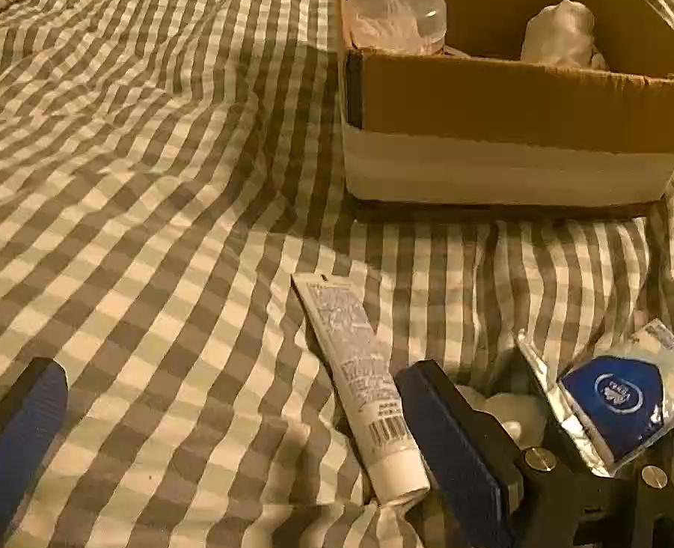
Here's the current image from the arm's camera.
the point at <360, 406> depth from viewpoint (inches) ... 7
straight-line distance the point at <426, 72> to the point at <403, 442> (inches) ... 6
the point at <403, 442> depth (from camera) (inches) ... 7
nearer the camera, the point at <182, 403> or the point at <426, 72> ... point at <182, 403>
distance between the point at <182, 403> and the point at <459, 308> (inches) ... 6
range to the point at <233, 272> (inches) ... 7
camera depth of the point at <524, 76> (inches) ... 7
